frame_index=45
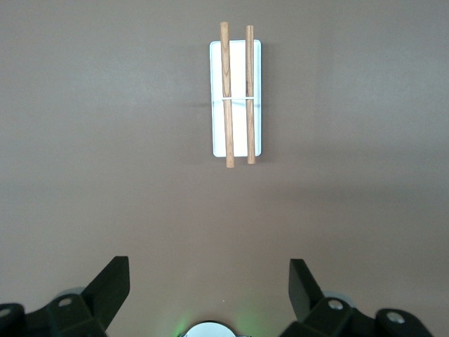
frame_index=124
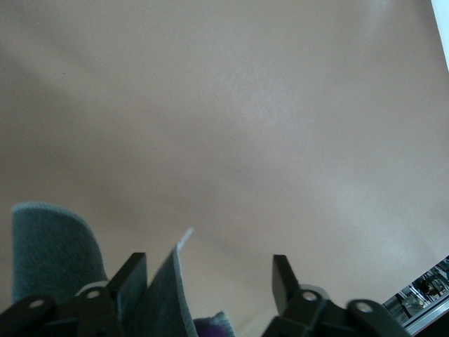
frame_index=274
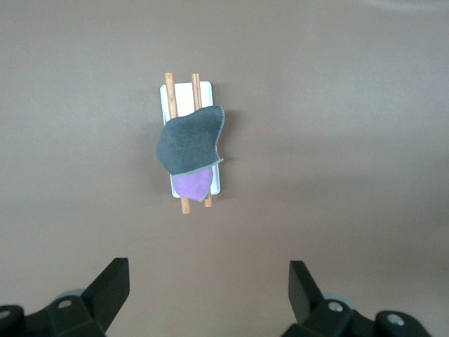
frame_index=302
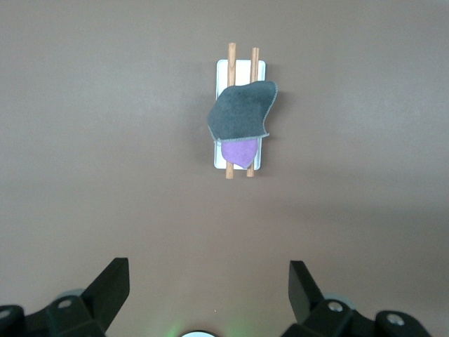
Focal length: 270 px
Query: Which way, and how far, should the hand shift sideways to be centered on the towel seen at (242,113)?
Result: right 3.8cm
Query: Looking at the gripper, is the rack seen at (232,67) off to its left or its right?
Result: right
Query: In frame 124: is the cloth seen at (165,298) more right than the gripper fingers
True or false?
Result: false
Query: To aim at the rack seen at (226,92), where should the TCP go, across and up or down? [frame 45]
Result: right 1.0cm; up 16.8cm
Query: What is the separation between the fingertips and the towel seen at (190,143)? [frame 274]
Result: 32.1cm
